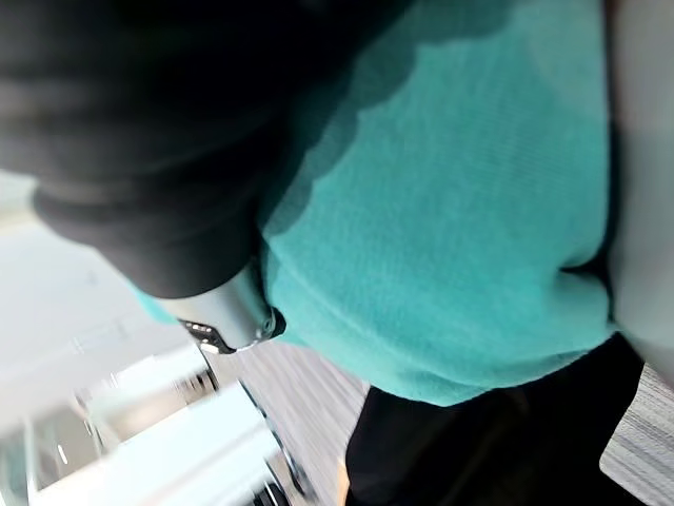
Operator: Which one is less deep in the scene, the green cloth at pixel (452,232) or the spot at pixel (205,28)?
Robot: the spot at pixel (205,28)
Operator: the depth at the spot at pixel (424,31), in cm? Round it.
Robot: 6 cm
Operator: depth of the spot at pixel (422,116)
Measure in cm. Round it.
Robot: 7 cm
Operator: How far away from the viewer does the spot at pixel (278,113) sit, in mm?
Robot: 75 mm
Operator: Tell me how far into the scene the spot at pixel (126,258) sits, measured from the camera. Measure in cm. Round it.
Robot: 7 cm
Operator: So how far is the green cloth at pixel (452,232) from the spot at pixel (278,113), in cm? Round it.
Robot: 5 cm
